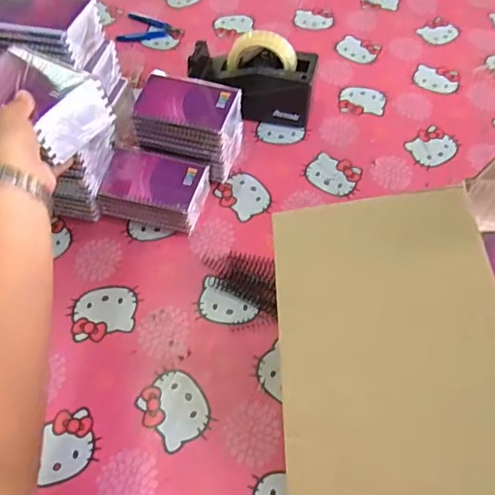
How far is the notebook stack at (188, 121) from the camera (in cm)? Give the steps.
Endpoints: (133, 113), (242, 139)
Physical span ≈ 16.4 cm
Span in pixels = √((242 - 133)² + (139 - 113)²) = 112 px
Focal length ≈ 500 px
Depth = focal length × physical span / span in pixels = 500 × 16.4 / 112 = 73.2 cm
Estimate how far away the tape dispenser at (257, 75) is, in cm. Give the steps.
Endpoints: (187, 72), (315, 72)
Physical span ≈ 20.2 cm
Span in pixels = 315 - 187 = 128 px
Depth = focal length × physical span / span in pixels = 500 × 20.2 / 128 = 78.9 cm
